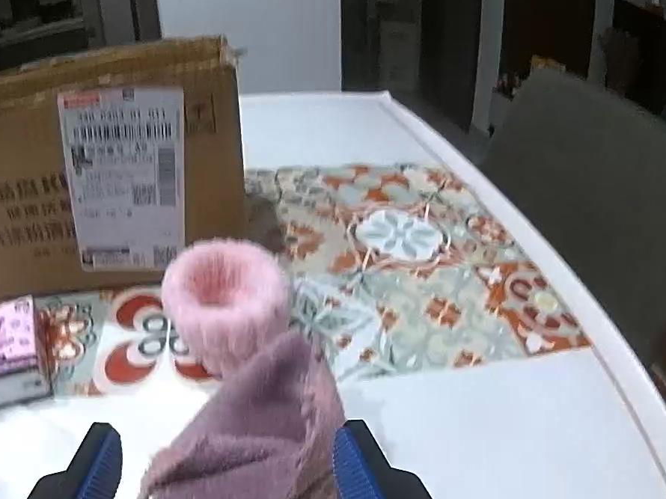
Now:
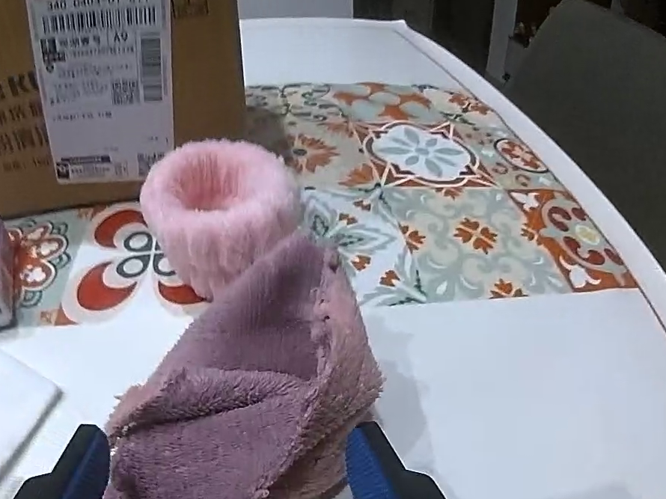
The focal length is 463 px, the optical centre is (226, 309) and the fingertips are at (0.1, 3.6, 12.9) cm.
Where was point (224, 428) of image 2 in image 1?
[237, 479]
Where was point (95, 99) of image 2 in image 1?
[117, 200]
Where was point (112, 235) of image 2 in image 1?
[132, 316]
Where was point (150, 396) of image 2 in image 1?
[180, 457]
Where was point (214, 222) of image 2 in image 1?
[224, 318]
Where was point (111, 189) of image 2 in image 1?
[129, 275]
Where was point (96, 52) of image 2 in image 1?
[119, 160]
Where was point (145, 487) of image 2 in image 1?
out of view
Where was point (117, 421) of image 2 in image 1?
[156, 476]
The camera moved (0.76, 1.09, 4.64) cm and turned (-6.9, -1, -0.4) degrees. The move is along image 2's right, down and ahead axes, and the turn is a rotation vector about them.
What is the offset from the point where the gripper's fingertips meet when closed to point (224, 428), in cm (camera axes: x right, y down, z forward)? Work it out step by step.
Match in image 1: (237, 479)
Lens distortion: small
Corrected for the turn = (237, 479) rotated by (6.9, 1, 0.4) degrees = (244, 418)
Parallax in x = 244 - 224 = 20 px
Pixels from centre = 244 - 226 = 18 px
Depth = (focal length * move right - pixels from centre * move ahead) / parallax = (463 * 0.76 - 18 * 4.64) / 20 = (351.88 - 83.52) / 20 = 268.36 / 20 = 13.4 cm
Right of the camera = (x - centre x) * depth / focal length = (224 - 226) * 13.4 / 463 = -0.1 cm
Down from the camera = (y - centre y) * depth / focal length = (428 - 309) * 13.4 / 463 = 3.4 cm
Offset = (right, down, depth) - fingertips = (-0.1, 3.4, 13.4) - (0.1, 3.6, 12.9) = (-0.2, -0.2, 0.5) cm
Is that point where the fingertips would close? yes
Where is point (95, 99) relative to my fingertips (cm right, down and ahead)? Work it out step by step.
Match in image 1: (117, 200)
Lens distortion: too large to triangulate
Estimated depth ≈ 22.2 cm
Right of the camera ≈ -7.0 cm
Down from the camera ≈ -11.2 cm
Offset = (right, down, depth) - fingertips = (-7.0, -11.2, 22.2) - (0.1, 3.6, 12.9) = (-7.1, -14.8, 9.3) cm
Is that point where the fingertips would close? no
